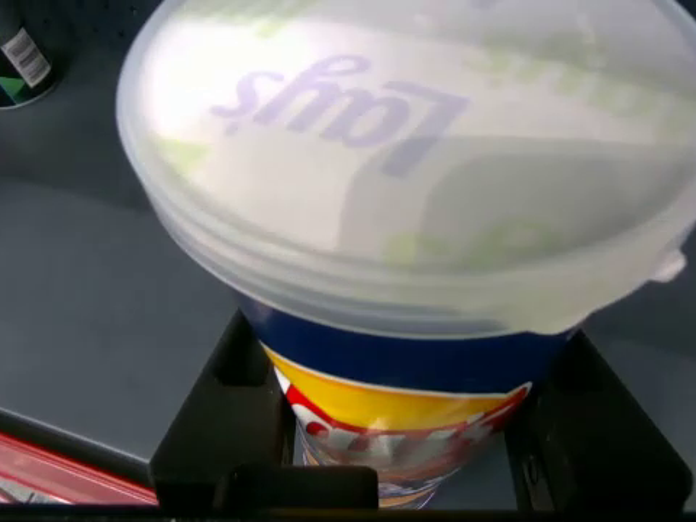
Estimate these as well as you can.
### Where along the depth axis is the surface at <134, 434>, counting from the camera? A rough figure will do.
0.23 m

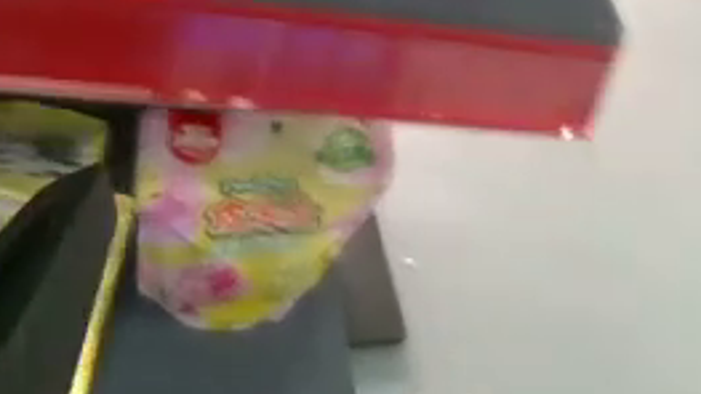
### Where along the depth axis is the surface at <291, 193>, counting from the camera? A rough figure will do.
0.59 m

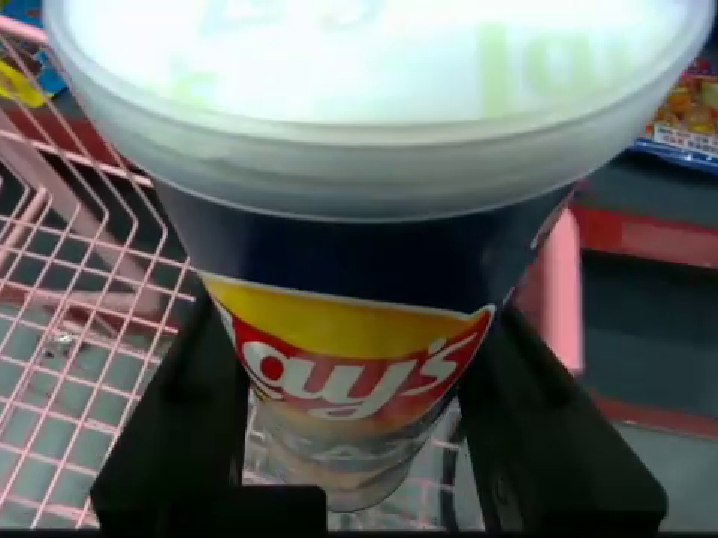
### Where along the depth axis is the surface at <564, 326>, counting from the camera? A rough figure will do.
0.19 m

